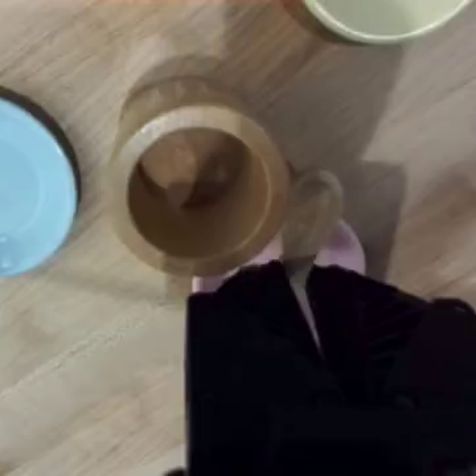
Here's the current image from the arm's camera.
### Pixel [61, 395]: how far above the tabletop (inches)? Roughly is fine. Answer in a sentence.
It's 0 inches up.

